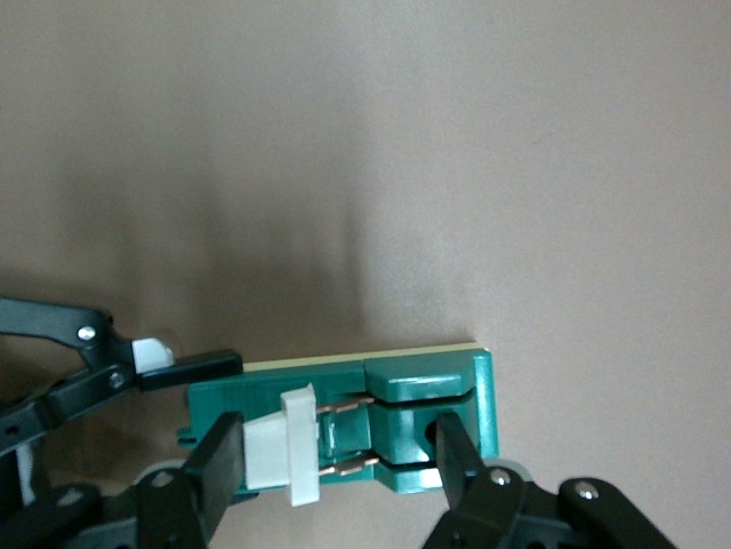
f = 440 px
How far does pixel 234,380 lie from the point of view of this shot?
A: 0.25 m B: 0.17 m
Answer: B
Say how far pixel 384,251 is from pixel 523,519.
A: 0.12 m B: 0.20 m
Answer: A
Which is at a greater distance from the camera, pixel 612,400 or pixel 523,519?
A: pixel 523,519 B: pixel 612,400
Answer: B
